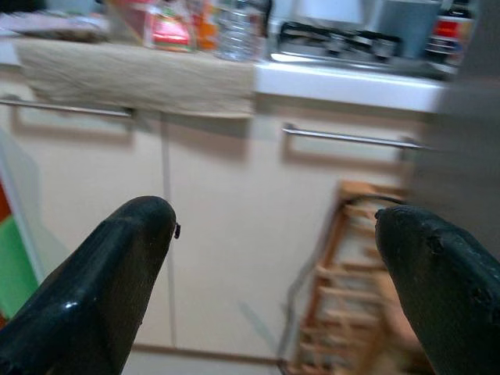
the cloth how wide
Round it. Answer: Around 3 inches
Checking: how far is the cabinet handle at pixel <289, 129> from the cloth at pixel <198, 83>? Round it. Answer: Around 6 inches
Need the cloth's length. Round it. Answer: Around 13 inches
